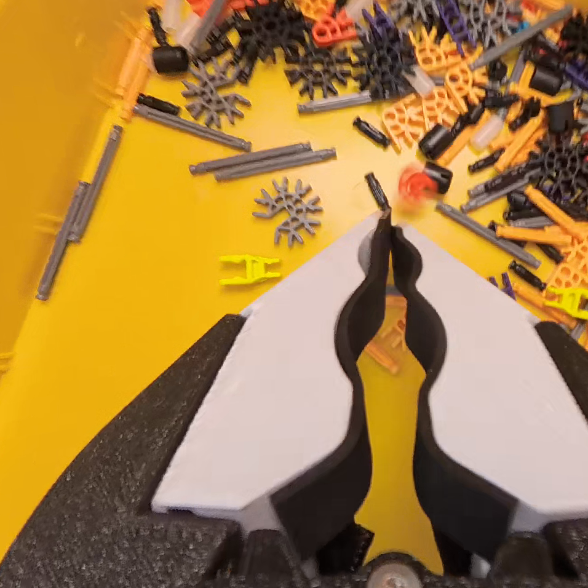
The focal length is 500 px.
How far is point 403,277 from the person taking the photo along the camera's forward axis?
0.405 feet

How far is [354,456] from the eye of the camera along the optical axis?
0.072 m

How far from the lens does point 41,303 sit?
0.603 ft

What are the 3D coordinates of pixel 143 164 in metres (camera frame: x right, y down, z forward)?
(-0.048, -0.044, 0.179)

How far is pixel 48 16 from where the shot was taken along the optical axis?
0.486ft

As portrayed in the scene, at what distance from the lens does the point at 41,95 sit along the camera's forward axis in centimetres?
15.6

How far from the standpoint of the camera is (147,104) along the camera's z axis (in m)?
0.175

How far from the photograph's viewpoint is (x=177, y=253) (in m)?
0.177

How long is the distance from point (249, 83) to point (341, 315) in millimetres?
110

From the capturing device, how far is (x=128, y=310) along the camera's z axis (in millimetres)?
179

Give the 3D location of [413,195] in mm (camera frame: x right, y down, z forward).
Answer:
(40, -32, 156)

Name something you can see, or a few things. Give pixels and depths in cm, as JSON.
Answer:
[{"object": "small black rod", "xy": [376, 191], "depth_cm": 16.2}]
